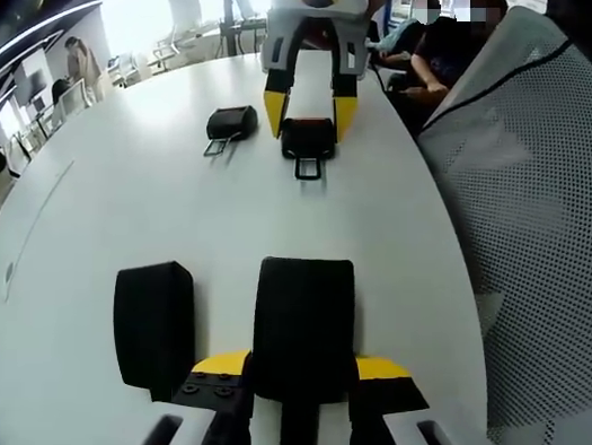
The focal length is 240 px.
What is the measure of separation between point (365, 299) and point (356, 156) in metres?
0.139

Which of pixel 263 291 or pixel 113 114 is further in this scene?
pixel 113 114

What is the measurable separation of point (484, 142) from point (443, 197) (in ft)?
0.234

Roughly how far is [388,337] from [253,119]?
24.6 centimetres

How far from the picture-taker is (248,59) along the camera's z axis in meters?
0.495

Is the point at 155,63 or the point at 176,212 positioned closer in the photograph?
the point at 176,212

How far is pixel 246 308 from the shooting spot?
0.442 feet

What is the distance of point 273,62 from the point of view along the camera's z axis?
18.5cm

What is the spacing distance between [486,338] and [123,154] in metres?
0.445

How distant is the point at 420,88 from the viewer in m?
0.710

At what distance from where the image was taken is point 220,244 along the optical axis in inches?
6.43

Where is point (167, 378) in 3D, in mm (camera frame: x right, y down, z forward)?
(-67, 78, 90)

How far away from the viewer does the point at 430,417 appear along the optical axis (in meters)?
0.044

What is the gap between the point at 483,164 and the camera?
6.40 inches

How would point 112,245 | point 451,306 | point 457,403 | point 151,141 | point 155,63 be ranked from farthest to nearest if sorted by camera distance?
point 155,63, point 151,141, point 112,245, point 451,306, point 457,403

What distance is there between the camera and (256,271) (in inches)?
5.91

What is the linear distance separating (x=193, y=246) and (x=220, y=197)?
5.0 cm

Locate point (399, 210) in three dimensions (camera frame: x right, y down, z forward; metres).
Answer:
(0.082, -0.010, 0.177)

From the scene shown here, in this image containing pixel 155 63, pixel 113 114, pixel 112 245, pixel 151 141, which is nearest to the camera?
pixel 112 245

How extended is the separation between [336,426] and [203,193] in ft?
0.646

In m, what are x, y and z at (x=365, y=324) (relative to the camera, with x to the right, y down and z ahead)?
(0.041, 0.059, 0.126)

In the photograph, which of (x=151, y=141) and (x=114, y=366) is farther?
(x=151, y=141)

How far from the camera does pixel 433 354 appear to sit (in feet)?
0.362
